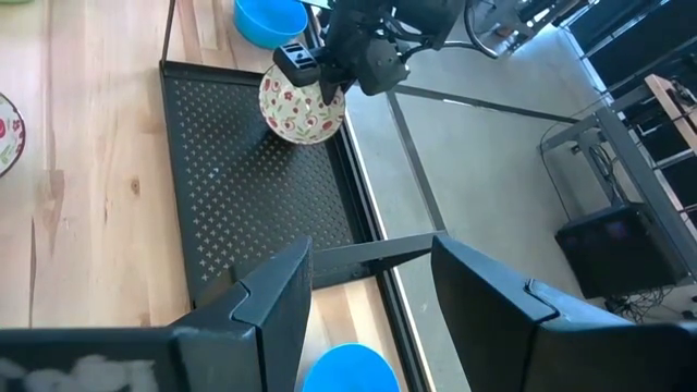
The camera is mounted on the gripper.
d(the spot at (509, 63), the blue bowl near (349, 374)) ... 3.58 meters.
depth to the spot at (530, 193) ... 2.49 meters.
